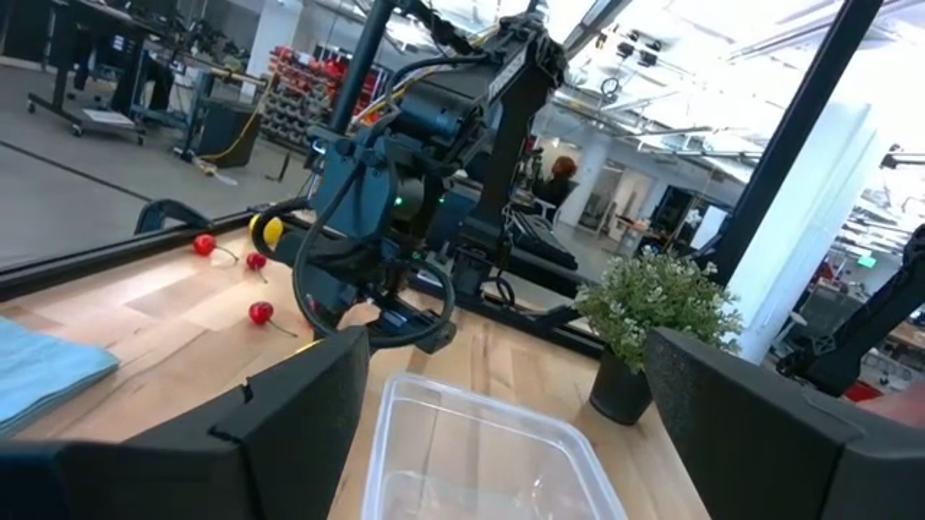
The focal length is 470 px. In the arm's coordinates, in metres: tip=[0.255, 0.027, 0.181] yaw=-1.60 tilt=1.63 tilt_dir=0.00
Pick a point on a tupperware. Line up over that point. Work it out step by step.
Tupperware: at (484, 448)
Where the gripper would land: below the image
Offset right in the image ≈ 0.083 m
Offset up in the image ≈ 0.243 m
Image right, in the arm's axes = (cos(yaw), sin(yaw)) = (cos(-1.60), sin(-1.60)) = (-0.029, -1.000)
Image up, in the arm's axes = (-sin(yaw), cos(yaw)) = (1.000, -0.029)
Move = offset right * image right + offset up * image up = 0.083 * (-0.029, -1.000) + 0.243 * (1.000, -0.029) = (0.241, -0.090) m
Goal = tip + move = (0.255, 0.027) + (0.241, -0.090) = (0.496, -0.063) m
Distance to move = sqrt(0.241^2 + (-0.090)^2) = 0.257 m
Already lined up (within 0.02 m)? 0.257 >= 0.02, so no
